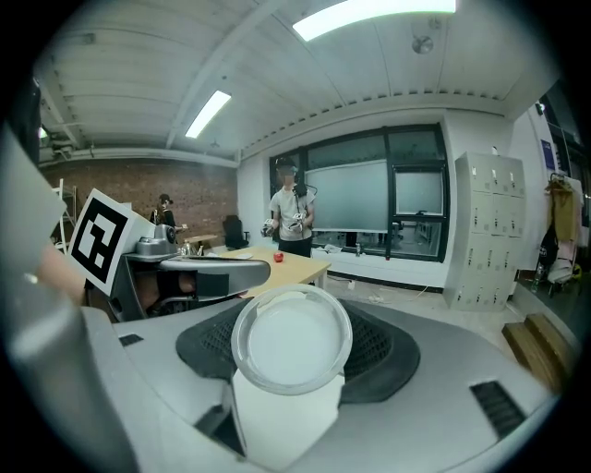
**The surface at (253, 170) — depth, in cm? No need to be exact. Use a full sentence.**
The surface at (253, 170) sits 317cm from the camera.

**I need to know which is nearer the camera, the surface at (283, 203) or the surface at (365, 218). Use a full sentence.**
Between the surface at (283, 203) and the surface at (365, 218), the one that comes first in depth is the surface at (283, 203).

**Compute the depth of the surface at (233, 178) in camera coordinates. I need it in cm. No need to be exact. Use a full sentence.**
Judging by eye, the surface at (233, 178) is 352cm from the camera.

**Between the surface at (365, 218) and the surface at (283, 203), how far is it, in cm? No need to be exact. Use a full sentence.**
The estimated distance from the surface at (365, 218) to the surface at (283, 203) is 154cm.

